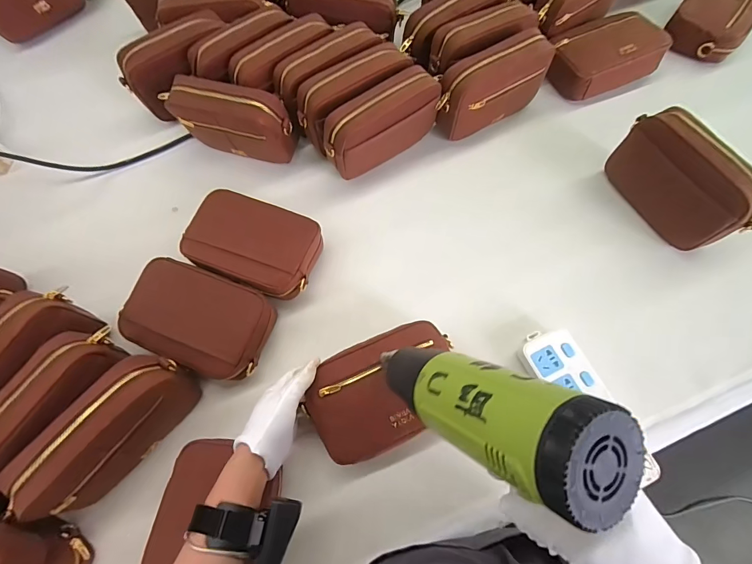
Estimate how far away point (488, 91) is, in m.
0.591
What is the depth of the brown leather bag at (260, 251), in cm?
57.6
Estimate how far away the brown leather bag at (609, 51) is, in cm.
67.8
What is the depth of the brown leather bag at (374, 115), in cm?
60.2
